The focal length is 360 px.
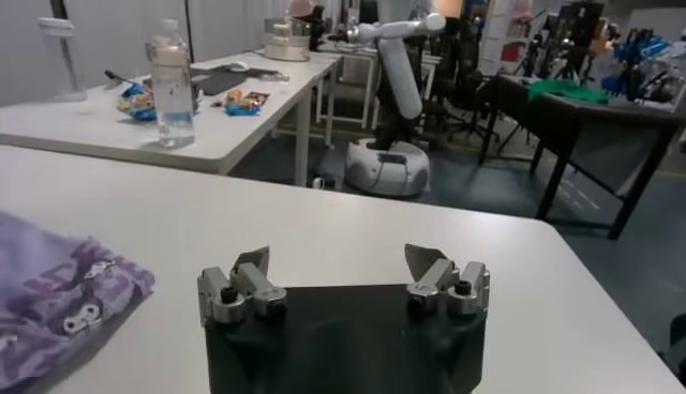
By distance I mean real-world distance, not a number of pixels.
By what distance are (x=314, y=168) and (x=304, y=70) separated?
0.906 metres

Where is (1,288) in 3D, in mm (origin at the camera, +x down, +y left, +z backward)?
(81, 321, -328)

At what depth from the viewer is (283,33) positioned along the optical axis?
205.6cm

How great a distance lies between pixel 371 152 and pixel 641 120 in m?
1.440

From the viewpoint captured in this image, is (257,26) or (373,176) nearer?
(373,176)

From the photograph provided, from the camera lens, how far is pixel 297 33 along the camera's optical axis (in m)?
2.123

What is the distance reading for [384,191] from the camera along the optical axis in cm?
224.3

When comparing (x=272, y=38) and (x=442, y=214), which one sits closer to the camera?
(x=442, y=214)

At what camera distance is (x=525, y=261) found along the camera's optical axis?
48.2 cm

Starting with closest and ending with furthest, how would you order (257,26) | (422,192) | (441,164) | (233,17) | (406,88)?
(406,88) → (422,192) → (441,164) → (233,17) → (257,26)

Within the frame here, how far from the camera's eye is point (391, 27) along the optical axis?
179.2 cm

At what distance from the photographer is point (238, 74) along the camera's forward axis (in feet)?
4.789

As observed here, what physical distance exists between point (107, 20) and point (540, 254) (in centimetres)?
250.0

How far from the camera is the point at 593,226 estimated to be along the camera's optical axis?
83.65 inches

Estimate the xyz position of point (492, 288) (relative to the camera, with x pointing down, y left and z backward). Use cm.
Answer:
(10.6, -17.5, -42.7)

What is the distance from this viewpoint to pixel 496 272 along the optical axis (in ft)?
1.495

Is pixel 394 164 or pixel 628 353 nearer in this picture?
pixel 628 353

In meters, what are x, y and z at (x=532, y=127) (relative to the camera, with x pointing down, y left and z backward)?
(-0.459, -1.165, -2.224)

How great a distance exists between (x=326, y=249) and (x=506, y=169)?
2.997 m

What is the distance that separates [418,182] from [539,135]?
776 millimetres

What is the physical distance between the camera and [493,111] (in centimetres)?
289.5

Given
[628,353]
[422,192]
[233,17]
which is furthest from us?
[233,17]

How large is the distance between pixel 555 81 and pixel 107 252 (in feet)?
8.777
